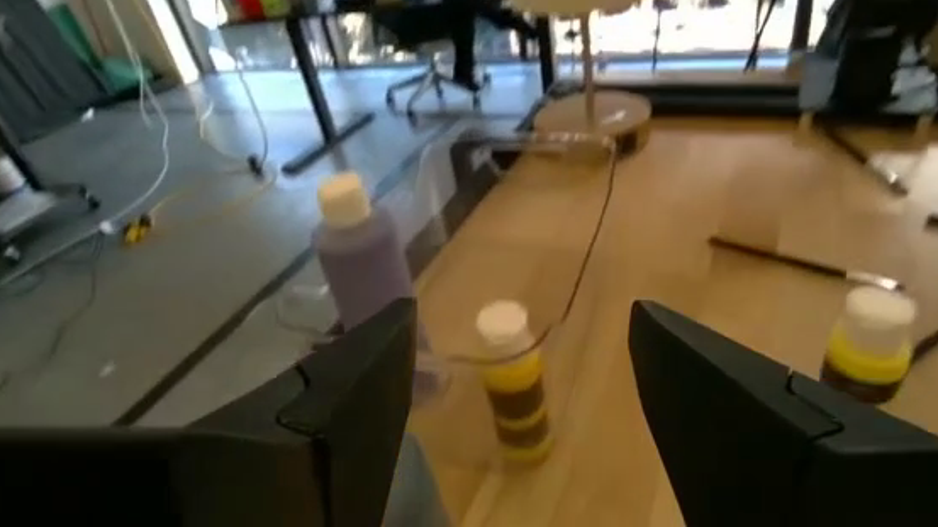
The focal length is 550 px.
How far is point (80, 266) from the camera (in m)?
2.391
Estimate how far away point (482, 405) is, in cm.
37.1
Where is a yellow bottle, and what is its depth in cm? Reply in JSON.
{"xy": [509, 377], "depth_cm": 29.0}
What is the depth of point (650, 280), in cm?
44.9
